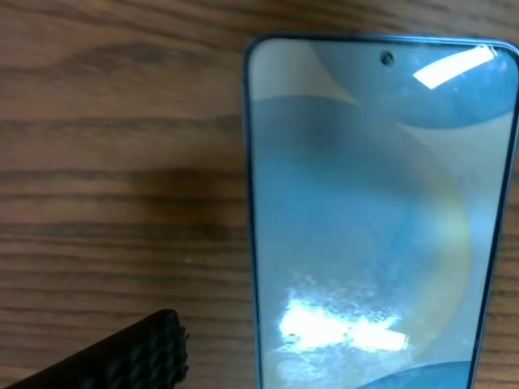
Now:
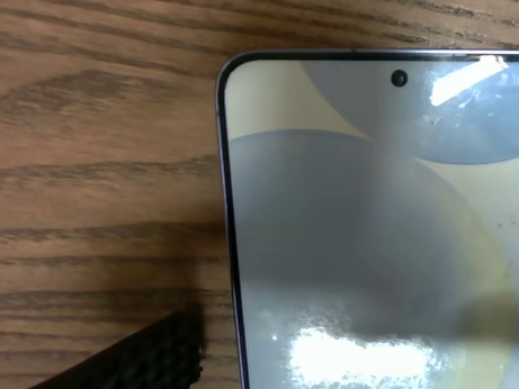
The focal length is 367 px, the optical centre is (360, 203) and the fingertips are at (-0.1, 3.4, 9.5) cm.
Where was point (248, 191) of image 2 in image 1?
[265, 144]
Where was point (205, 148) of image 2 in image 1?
[229, 109]
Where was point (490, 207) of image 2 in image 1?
[453, 163]
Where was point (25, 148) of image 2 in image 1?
[81, 103]
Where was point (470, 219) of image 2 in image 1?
[438, 173]
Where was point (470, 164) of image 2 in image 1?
[439, 129]
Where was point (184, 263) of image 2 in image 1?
[208, 204]
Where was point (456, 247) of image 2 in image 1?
[426, 195]
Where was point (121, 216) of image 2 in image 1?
[157, 162]
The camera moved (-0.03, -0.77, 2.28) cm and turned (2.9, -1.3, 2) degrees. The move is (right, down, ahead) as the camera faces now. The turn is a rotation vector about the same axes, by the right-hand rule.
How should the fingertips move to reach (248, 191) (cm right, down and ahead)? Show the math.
Match in image 1: (265, 144)
Lens distortion: small
With the camera's turn undone = (265, 144) rotated by (-2.9, 1.3, -2) degrees = (273, 166)
Disparity in x = 273 - 248 = 25 px
Pixels from centre = 273 - 360 = -87 px
Depth = (focal length × move right - pixels from centre × move ahead) / disparity = (367 × (-0.03) - (-87) × 2.28) / 25 = (-11.01 - (-198.36)) / 25 = 187.35 / 25 = 7.5 cm
Right of the camera = (x - centre x) × depth / focal length = (248 - 360) × 7.5 / 367 = -2.3 cm
Down from the camera = (y - centre y) × depth / focal length = (191 - 203) × 7.5 / 367 = -0.2 cm
From the fingertips = (right, down, depth) - fingertips = (-2.3, -0.2, 7.5) - (-0.1, 3.4, 9.5) = (-2.2, -3.6, -2.0) cm
Between the fingers? no
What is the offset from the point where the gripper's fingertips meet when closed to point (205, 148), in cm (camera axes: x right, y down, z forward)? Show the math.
Match in image 1: (229, 109)
Lens distortion: small
With the camera's turn undone = (229, 109) rotated by (-2.9, 1.3, -2) degrees = (237, 134)
Disparity in x = 237 - 205 = 32 px
Pixels from centre = 237 - 360 = -123 px
Depth = (focal length × move right - pixels from centre × move ahead) / disparity = (367 × (-0.03) - (-123) × 2.28) / 32 = (-11.01 - (-280.44)) / 32 = 269.43 / 32 = 8.4 cm
Right of the camera = (x - centre x) × depth / focal length = (205 - 360) × 8.4 / 367 = -3.5 cm
Down from the camera = (y - centre y) × depth / focal length = (148 - 203) × 8.4 / 367 = -1.3 cm
From the fingertips = (right, down, depth) - fingertips = (-3.5, -1.3, 8.4) - (-0.1, 3.4, 9.5) = (-3.4, -4.7, -1.1) cm
Between the fingers? no
